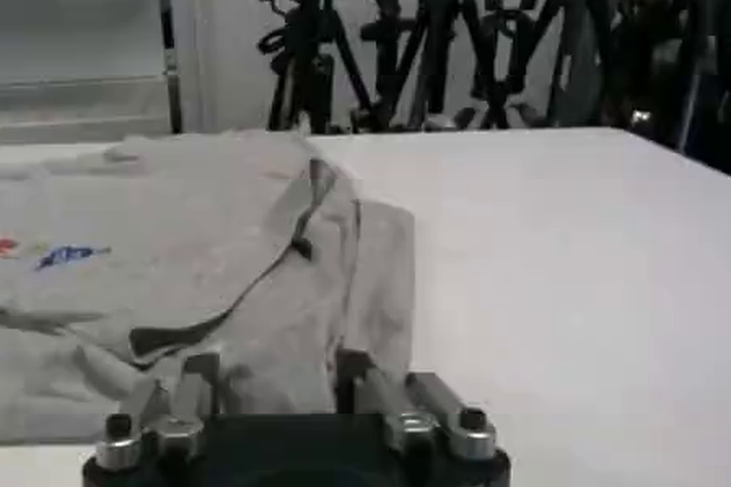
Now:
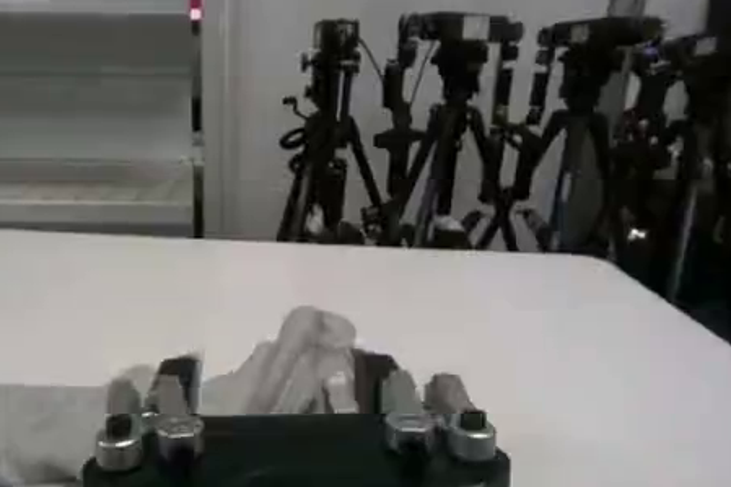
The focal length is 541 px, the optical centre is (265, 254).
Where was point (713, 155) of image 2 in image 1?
[717, 32]
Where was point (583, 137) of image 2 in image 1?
[582, 16]
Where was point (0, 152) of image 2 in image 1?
out of view
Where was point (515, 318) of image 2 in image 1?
[541, 192]
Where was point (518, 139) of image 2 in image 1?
[512, 25]
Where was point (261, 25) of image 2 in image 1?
out of view
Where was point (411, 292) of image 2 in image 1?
[423, 175]
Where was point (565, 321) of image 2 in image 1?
[596, 191]
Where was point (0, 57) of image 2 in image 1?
out of view
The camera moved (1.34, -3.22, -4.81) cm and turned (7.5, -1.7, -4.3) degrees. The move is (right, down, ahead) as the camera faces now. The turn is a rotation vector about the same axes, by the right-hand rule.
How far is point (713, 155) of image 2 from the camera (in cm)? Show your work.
Match in image 1: (717, 32)
Lens distortion: too large to triangulate
Estimated depth ~ 107.3 cm
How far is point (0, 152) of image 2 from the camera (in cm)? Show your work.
Match in image 1: out of view, so can't triangulate
Estimated depth ~ 133.7 cm
